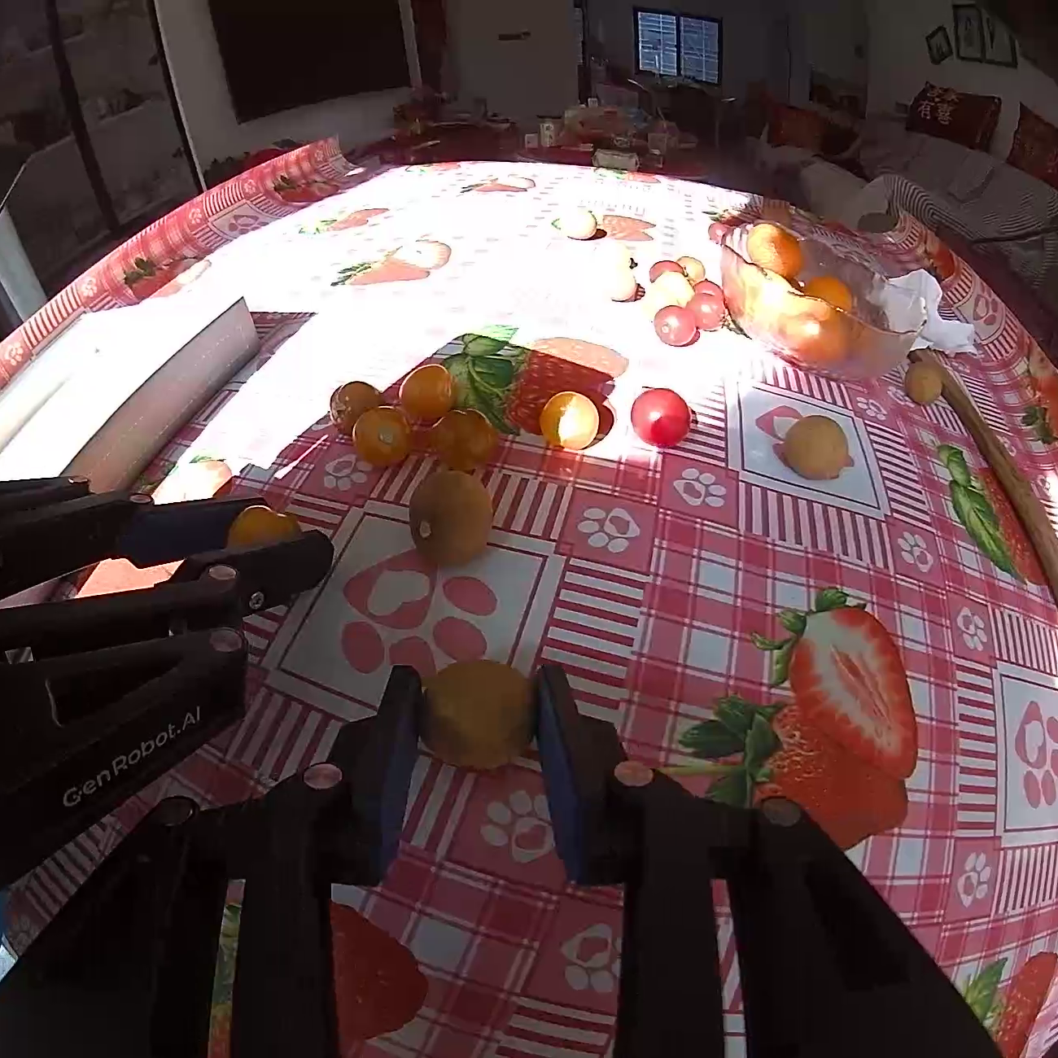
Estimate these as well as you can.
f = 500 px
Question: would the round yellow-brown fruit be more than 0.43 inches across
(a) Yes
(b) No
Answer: a

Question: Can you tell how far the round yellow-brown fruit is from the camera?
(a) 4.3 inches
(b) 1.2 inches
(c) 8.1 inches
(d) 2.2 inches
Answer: a

